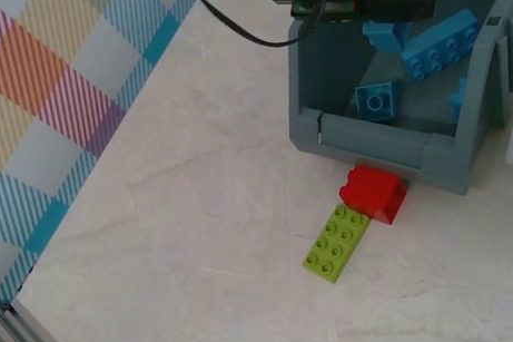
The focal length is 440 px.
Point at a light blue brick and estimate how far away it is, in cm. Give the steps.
Position in the image: (444, 42)
Endpoints: (431, 26), (451, 63)
Apparent span = √((451 − 431)² + (63 − 26)²) = 42 px
Real span ≈ 3.6 cm
Depth = focal length × real span ÷ apparent span = 440 × 3.6 ÷ 42 = 37.7 cm
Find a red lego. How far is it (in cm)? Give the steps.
Position in the image: (375, 193)
Endpoints: (347, 179), (400, 204)
Apparent span = √((400 − 347)² + (204 − 179)²) = 59 px
Real span ≈ 4.7 cm
Depth = focal length × real span ÷ apparent span = 440 × 4.7 ÷ 59 = 35.1 cm
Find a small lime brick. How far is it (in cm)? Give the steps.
Position in the image: (346, 226)
Endpoints: (318, 274), (355, 211)
Apparent span = √((355 − 318)² + (274 − 211)²) = 73 px
Real span ≈ 6.2 cm
Depth = focal length × real span ÷ apparent span = 440 × 6.2 ÷ 73 = 37.4 cm
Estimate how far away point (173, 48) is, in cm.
63.0
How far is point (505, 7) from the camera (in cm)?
25.9
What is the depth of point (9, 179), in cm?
60.1
